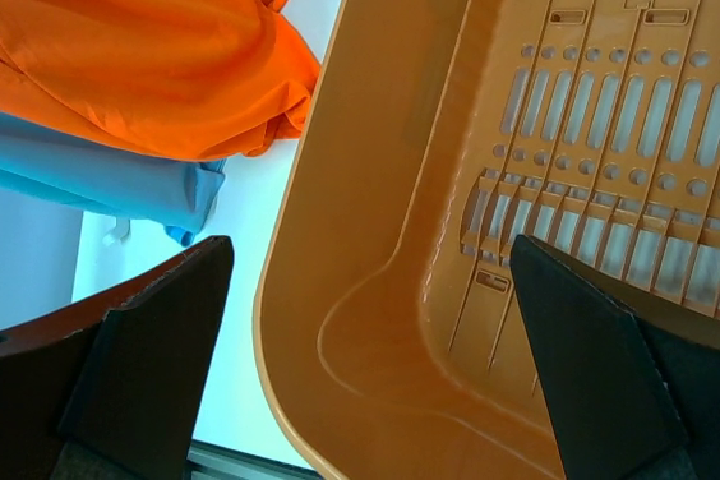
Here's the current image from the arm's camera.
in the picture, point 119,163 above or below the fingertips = Above.
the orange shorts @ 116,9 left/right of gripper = Left.
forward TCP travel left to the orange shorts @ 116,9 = 0.298m.
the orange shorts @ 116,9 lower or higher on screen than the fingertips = Higher.
